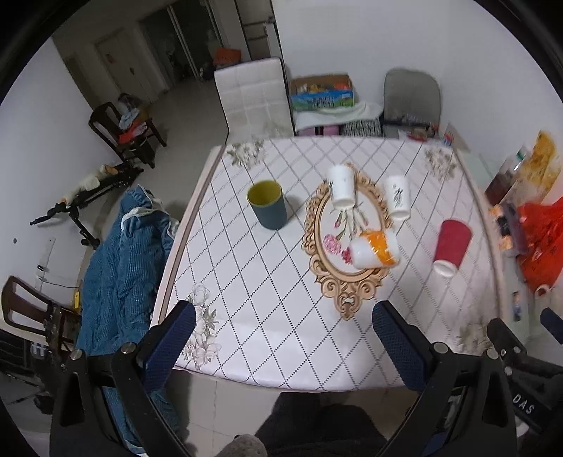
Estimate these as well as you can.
> How much distance lies between the oval mat @ <347, 283> and the spot at pixel <192, 152>, point to point? No need to be exact. Reply in plain English.
Straight line: 2092 mm.
> How much distance separates the camera from the red paper cup @ <450, 244>? No need to be exact. Reply in plain English.
Close to 363 mm.
> Tell me if the oval mat @ <347, 283> is beyond 600 mm from the camera. (Y/N)
N
> How far does the camera sit from the table @ <264, 338>? No need to be exact. Reply in plain English.
About 409 mm.
> So how much further back is the spot at pixel <169, 201> than the blue blanket @ <121, 252>, then? No need to be exact. Reply in plain English.
by 837 mm
> Find how much deeper the spot at pixel <192, 152> is than the spot at pixel <451, 277> in this image. No need to be exact. Reply in plain English.
1558 mm, approximately.
> How far is the white chair @ <253, 100> from where the picture was taken? No need to be exact. Reply in plain English.
The white chair @ <253, 100> sits about 1103 mm away.
